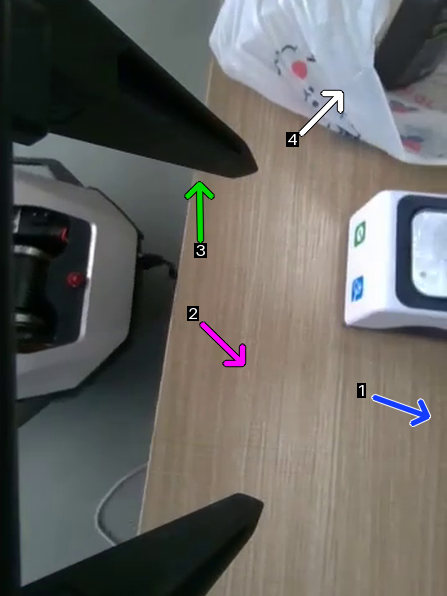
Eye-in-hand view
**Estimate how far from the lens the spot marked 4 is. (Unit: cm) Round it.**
The range from the camera to the spot marked 4 is 31 cm.

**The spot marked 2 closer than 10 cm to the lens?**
No.

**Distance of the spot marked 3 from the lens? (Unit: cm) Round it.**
The spot marked 3 sits 35 cm from the camera.

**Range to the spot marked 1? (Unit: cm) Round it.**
The distance between the camera and the spot marked 1 comes out to 31 cm.

